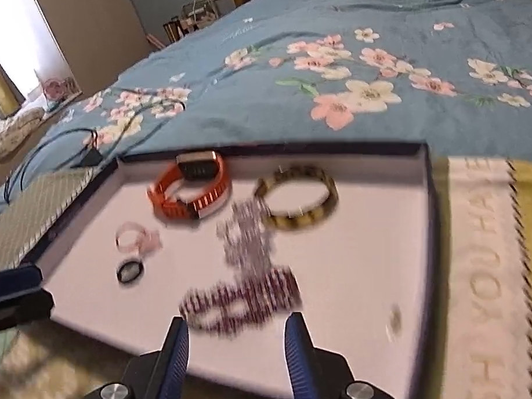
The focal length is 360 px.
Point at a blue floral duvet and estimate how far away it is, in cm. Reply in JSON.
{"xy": [414, 48], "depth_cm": 64.4}
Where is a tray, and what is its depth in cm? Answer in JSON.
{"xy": [363, 268], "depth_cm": 20.0}
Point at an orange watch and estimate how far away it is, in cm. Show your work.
Location: (198, 166)
Opposite edges: (149, 197), (229, 177)
Apparent size = √((229 - 149)² + (197 - 177)²) = 82 px
Physical size ≈ 6.9 cm
Depth = focal length × physical size / apparent size = 360 × 6.9 / 82 = 30.3 cm
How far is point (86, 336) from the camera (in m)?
0.201
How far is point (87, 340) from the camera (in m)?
0.216
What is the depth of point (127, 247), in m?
0.285
